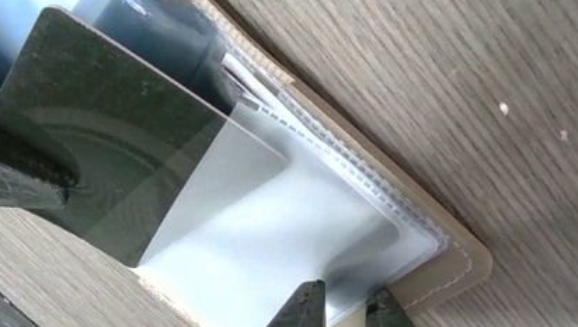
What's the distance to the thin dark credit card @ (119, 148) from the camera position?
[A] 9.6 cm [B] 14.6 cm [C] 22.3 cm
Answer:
B
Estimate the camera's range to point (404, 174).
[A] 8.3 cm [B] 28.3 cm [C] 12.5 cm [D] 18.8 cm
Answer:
C
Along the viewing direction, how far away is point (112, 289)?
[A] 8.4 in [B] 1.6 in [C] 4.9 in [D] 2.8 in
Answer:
A
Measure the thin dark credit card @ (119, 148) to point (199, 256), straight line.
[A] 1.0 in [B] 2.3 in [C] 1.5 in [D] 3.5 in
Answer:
C
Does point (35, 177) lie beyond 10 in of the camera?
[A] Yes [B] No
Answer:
B
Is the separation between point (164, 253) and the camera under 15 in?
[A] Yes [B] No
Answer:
A
